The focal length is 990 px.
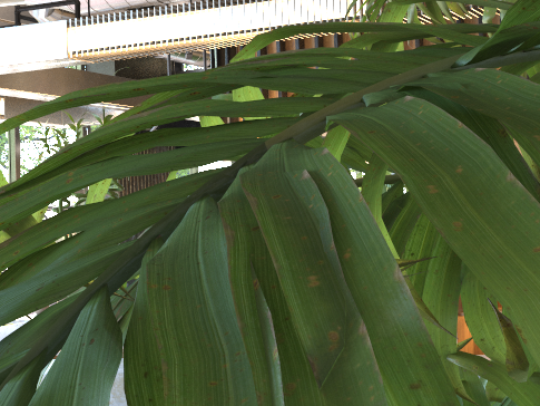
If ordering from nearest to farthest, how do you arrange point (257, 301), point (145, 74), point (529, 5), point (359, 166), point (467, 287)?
point (257, 301), point (529, 5), point (467, 287), point (359, 166), point (145, 74)

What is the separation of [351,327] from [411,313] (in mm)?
19

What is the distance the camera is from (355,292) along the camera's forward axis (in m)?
0.32

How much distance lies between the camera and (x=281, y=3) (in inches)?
139

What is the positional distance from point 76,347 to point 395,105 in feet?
0.54

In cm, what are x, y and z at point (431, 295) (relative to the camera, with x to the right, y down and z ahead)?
(16, 9, 101)

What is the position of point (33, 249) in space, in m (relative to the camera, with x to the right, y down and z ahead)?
(-0.10, 0.02, 0.48)

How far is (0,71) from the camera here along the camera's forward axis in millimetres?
4272

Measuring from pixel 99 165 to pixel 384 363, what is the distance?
0.27 m

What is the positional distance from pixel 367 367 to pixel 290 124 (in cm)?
26

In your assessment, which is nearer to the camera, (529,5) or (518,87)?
(518,87)

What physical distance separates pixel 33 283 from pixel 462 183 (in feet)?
0.65

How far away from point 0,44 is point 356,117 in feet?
12.7

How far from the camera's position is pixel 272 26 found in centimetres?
356

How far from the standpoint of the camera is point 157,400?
1.23 ft

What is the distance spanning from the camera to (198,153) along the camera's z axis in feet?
1.67

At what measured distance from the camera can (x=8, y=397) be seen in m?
0.39

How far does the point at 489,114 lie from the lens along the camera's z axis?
39cm

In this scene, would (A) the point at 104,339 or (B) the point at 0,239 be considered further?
(B) the point at 0,239

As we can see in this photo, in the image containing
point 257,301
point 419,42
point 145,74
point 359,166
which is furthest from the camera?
point 145,74

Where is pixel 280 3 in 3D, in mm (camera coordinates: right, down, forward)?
(34, -705, 3551)

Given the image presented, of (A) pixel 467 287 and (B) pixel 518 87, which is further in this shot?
(A) pixel 467 287

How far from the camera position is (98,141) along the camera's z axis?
57 centimetres
